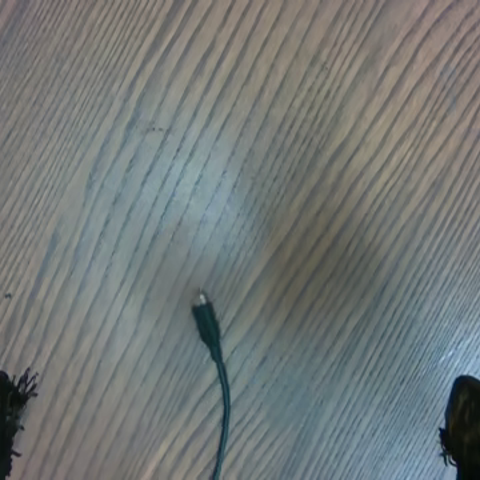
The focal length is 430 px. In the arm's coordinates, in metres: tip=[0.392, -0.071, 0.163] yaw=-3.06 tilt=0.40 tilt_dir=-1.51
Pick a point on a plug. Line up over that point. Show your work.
Plug: at (204, 316)
Where the gripper would land: (237, 286)
Error right in the picture ≈ -0.021 m
Error up in the picture ≈ -0.019 m
Picture right, in the arm's axes = (cos(yaw), sin(yaw)) = (cos(-3.06), sin(-3.06)) = (-0.997, -0.082)
Picture up, in the arm's axes = (-sin(yaw), cos(yaw)) = (0.082, -0.997)
Move = error right * picture right + error up * picture up = -0.021 * (-0.997, -0.082) + (-0.019) * (0.082, -0.997) = (0.019, 0.021) m
New position = tip + move = (0.392, -0.071) + (0.019, 0.021) = (0.411, -0.050) m
Length of the move = sqrt(0.019^2 + 0.021^2) = 0.028 m
Lined up before the move (within 0.02 m)? 0.028 >= 0.02, so no
